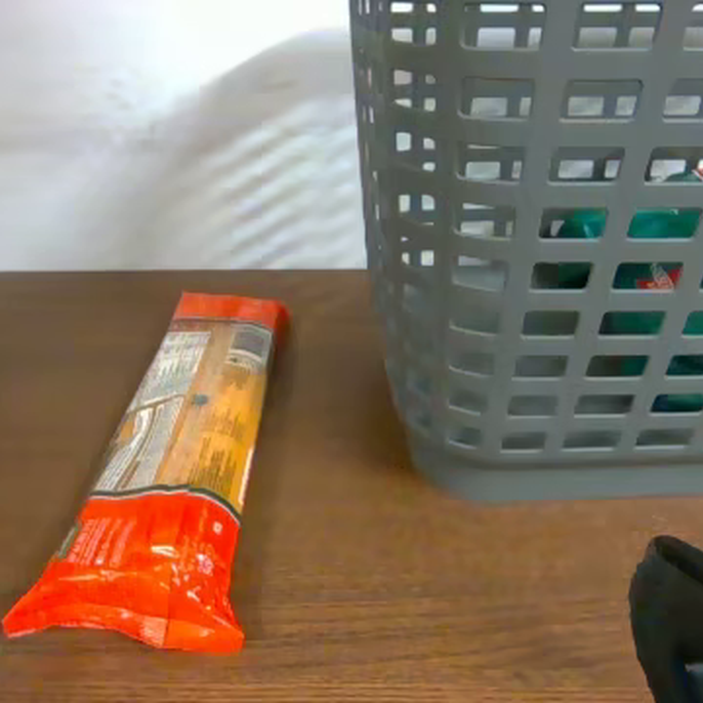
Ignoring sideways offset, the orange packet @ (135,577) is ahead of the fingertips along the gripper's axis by 0.12 m.
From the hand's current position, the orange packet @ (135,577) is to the left.
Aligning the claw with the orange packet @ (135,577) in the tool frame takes 0.08 m left and 0.13 m down.
